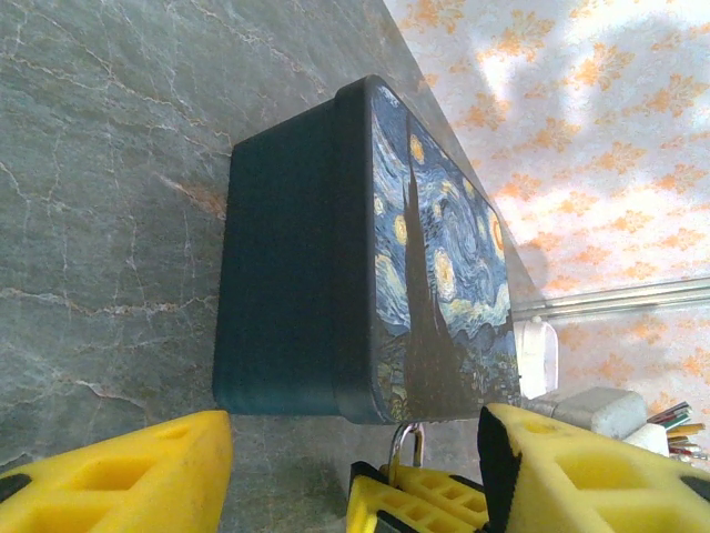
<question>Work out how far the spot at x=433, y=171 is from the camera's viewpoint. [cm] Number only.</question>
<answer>19.9</answer>
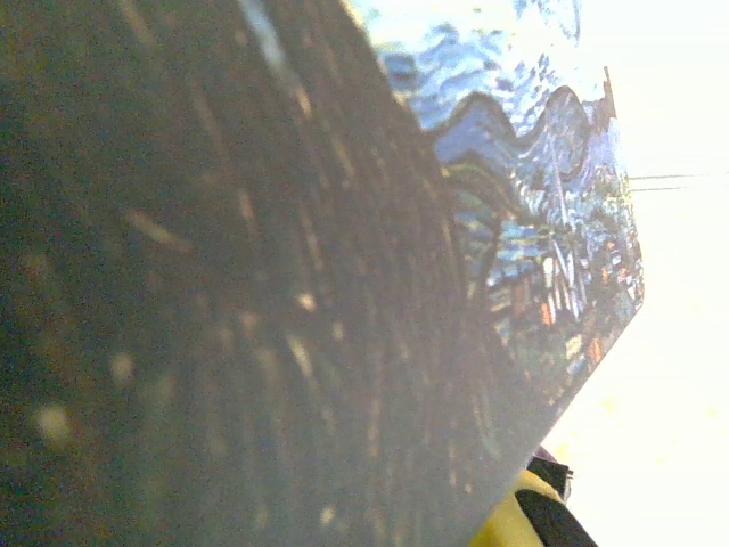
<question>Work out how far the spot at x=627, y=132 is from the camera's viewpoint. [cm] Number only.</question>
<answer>61.6</answer>
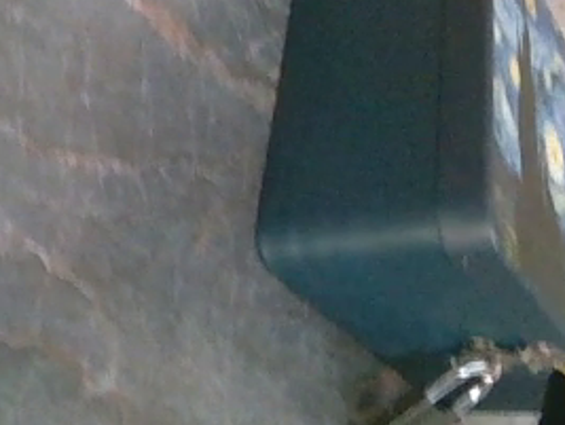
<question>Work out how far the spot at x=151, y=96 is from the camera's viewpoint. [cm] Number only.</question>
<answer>22.7</answer>
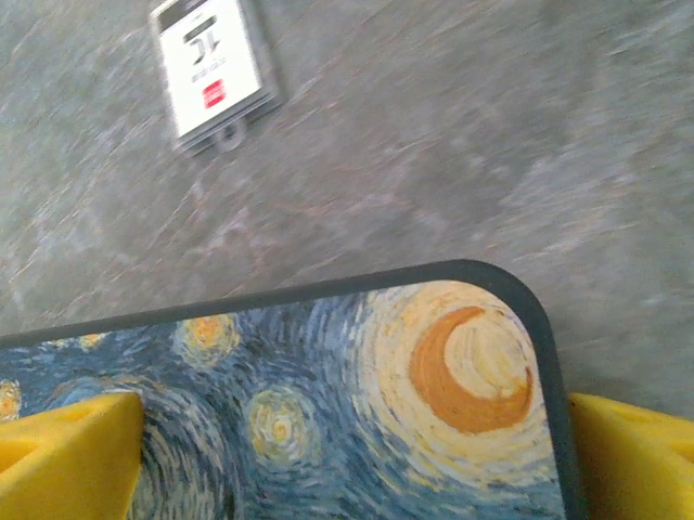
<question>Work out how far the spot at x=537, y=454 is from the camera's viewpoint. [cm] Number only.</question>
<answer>6.5</answer>
